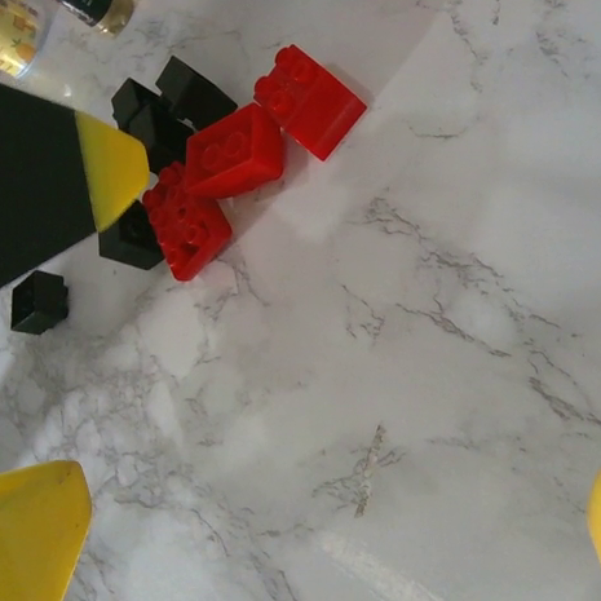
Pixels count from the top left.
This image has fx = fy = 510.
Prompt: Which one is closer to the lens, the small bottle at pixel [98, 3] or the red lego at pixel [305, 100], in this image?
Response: the red lego

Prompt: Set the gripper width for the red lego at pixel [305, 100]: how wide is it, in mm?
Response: 31 millimeters

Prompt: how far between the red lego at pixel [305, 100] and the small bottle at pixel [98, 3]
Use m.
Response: 0.255 meters

